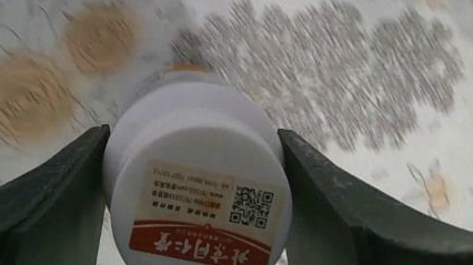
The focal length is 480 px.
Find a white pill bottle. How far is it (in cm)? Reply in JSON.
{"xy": [199, 197], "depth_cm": 10.1}
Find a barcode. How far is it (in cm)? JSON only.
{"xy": [251, 200], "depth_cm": 10.2}
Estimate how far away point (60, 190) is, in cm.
9.5
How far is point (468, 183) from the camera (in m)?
0.220
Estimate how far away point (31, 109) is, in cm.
20.1
